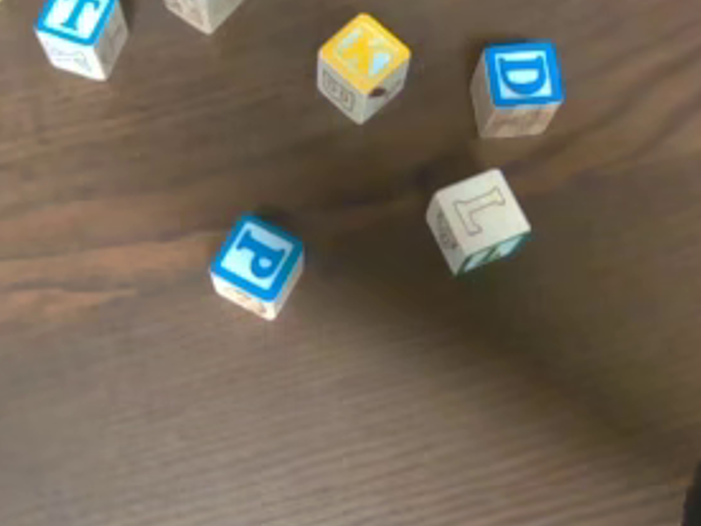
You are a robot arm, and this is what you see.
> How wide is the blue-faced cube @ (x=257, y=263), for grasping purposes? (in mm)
33 mm
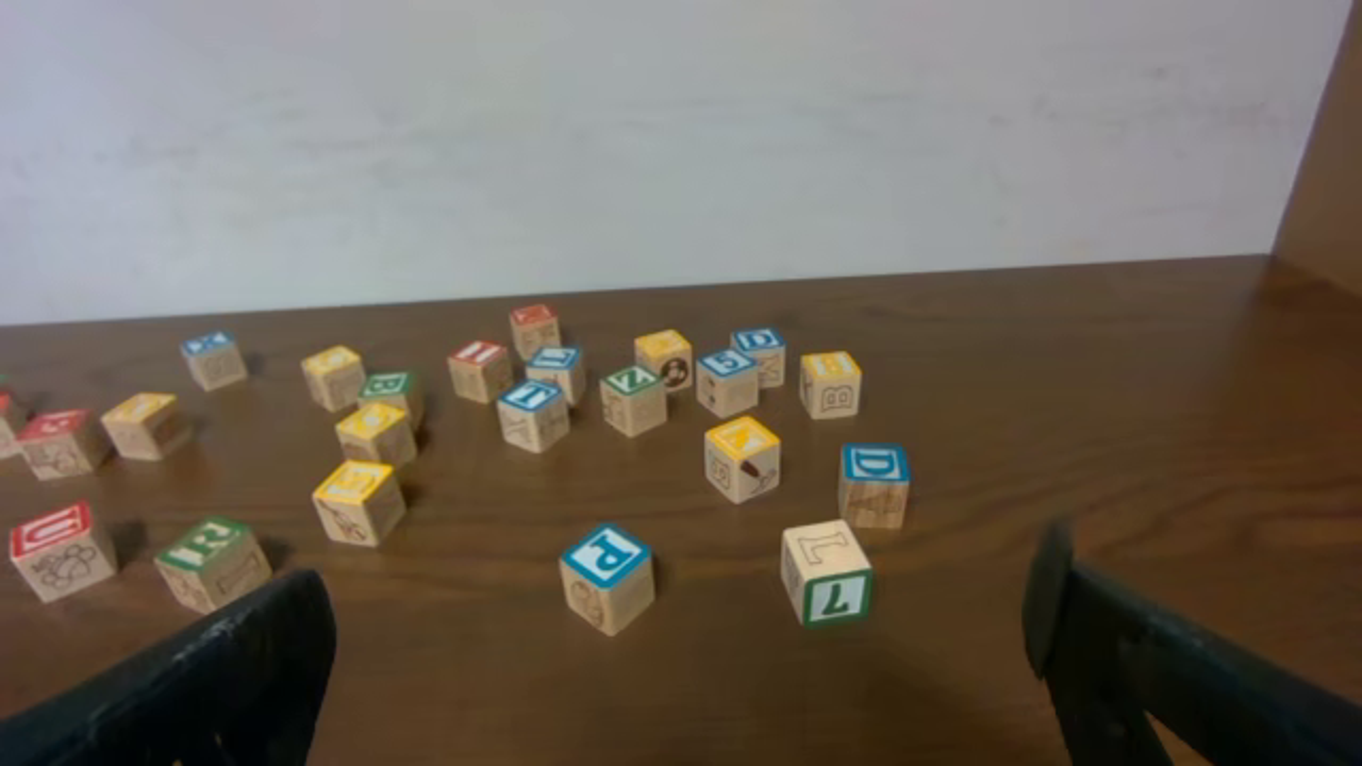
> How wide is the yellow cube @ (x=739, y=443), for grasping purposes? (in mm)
39 mm
